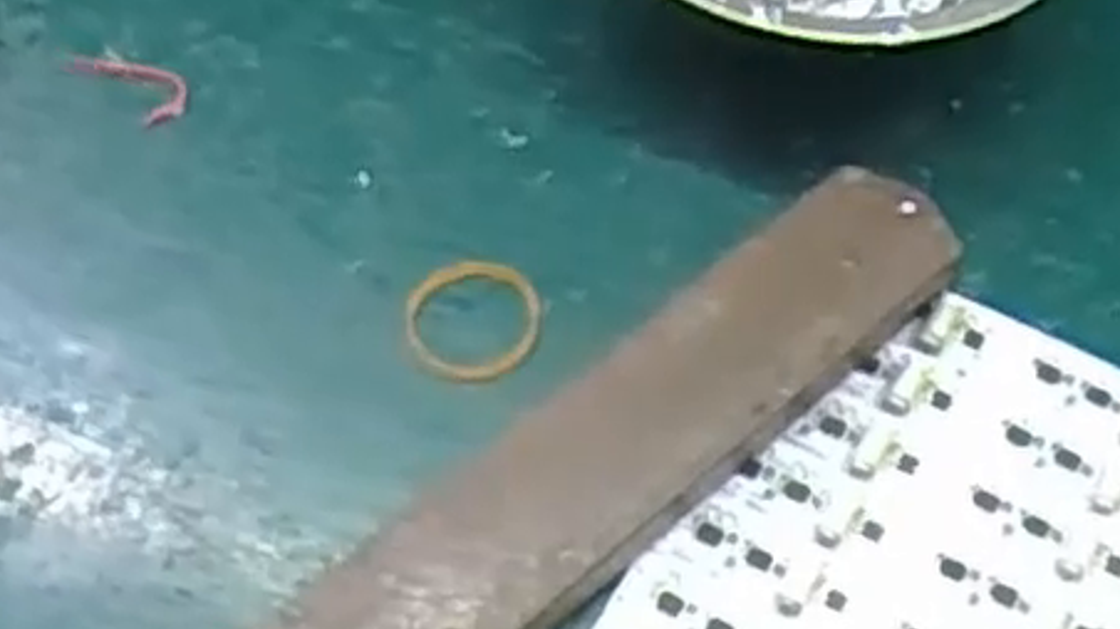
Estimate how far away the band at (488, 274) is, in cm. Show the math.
Opposite edges: (402, 320), (543, 320)
Actual span ≈ 3.1 cm
Span in the image = 543 − 402 = 141 px
Focal length ≈ 1550 px
Distance = focal length × actual span ÷ span in the image = 1550 × 3.1 ÷ 141 = 34.1 cm
